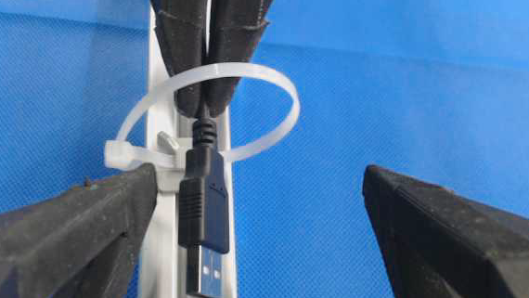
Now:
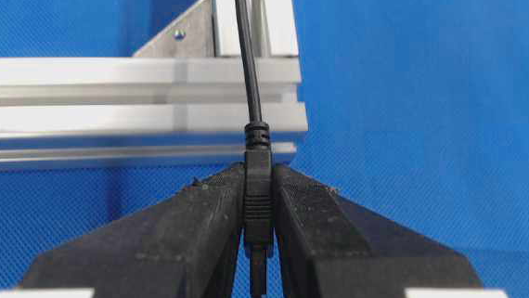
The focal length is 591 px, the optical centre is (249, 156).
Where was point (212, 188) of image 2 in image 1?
on the gripper
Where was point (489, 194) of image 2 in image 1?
out of view
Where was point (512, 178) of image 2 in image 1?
out of view
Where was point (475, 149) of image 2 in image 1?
out of view
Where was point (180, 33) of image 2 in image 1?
out of view
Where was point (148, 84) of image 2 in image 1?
out of view
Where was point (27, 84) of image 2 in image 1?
out of view
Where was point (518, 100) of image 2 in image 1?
out of view
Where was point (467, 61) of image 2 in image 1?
out of view
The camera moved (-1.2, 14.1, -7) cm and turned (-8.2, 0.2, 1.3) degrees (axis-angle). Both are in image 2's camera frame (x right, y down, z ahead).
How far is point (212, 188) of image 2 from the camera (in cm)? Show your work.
In image 1: it moves with the camera, so can't triangulate
Depth by eye ≈ 12.1 cm
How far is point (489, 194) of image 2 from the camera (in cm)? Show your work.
In image 1: out of view, so can't triangulate
Depth by eye ≈ 23.4 cm
